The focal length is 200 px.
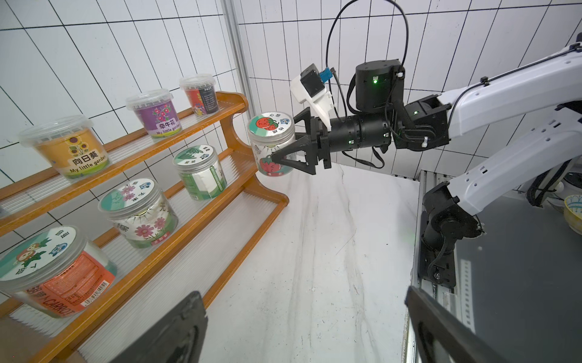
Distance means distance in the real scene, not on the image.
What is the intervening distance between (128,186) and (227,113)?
223 mm

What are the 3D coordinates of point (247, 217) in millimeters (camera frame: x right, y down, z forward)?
(-153, 96, 585)

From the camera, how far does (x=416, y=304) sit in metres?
0.09

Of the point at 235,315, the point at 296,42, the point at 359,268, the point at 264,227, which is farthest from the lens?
the point at 296,42

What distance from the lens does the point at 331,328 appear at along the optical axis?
377 millimetres

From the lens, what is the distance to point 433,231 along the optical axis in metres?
0.46

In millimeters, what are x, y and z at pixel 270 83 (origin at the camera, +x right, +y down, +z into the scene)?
(-122, -370, 817)

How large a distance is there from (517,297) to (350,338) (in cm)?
34.8

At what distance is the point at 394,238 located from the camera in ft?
1.69

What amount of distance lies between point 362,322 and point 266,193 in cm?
38.8

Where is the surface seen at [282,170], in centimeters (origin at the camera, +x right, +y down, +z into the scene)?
(-3.4, -2.0, 36.7)

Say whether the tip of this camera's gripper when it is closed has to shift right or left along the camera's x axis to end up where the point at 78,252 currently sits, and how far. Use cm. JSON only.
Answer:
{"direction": "left", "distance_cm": 29.7}

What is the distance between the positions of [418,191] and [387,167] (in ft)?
0.53

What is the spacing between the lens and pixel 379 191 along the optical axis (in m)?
0.65

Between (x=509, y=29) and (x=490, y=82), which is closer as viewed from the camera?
(x=490, y=82)

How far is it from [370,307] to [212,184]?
15.28 inches

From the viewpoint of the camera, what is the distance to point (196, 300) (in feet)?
0.29

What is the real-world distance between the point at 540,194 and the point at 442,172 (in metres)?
0.23

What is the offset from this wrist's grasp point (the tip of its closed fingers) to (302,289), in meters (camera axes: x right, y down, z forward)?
(0.003, 0.162, 0.338)

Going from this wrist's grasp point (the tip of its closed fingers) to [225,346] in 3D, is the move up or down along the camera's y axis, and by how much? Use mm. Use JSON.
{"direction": "down", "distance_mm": 224}

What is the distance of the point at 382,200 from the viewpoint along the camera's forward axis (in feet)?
2.03

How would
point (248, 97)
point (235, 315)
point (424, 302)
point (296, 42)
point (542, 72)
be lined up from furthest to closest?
1. point (248, 97)
2. point (296, 42)
3. point (235, 315)
4. point (542, 72)
5. point (424, 302)

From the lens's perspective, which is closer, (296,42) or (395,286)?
(395,286)

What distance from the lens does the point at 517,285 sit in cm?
42.0

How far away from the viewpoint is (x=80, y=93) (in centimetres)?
43.9

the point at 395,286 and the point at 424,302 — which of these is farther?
the point at 395,286

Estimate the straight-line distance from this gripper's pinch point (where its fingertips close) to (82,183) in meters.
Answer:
0.34
